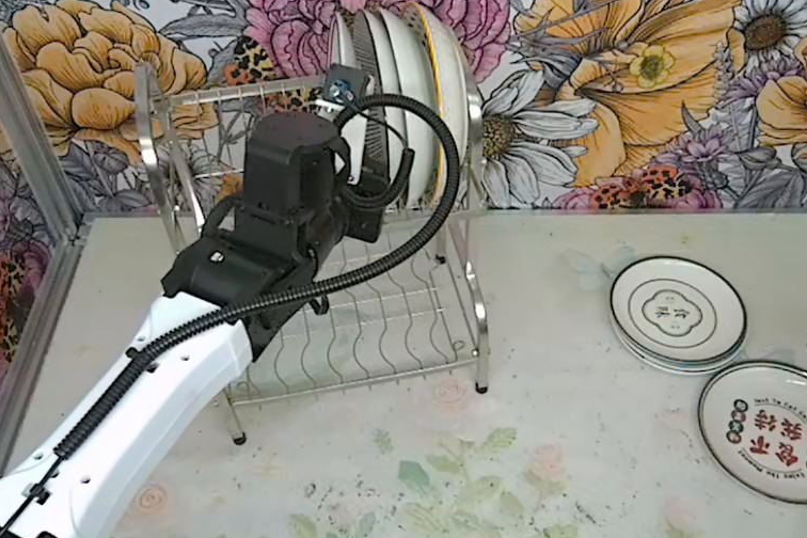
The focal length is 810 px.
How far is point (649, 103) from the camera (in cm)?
112.6
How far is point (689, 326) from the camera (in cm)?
108.1
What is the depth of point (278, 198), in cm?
56.8
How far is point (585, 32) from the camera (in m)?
1.04
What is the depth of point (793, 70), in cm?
109.2
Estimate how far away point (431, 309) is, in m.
1.06
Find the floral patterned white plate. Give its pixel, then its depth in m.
(769, 423), 1.008 m
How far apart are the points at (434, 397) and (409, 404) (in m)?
0.03
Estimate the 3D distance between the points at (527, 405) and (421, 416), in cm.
13.6
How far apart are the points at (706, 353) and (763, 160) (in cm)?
35.1
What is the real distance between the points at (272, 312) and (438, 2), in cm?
60.3
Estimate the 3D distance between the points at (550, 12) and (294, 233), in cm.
59.9
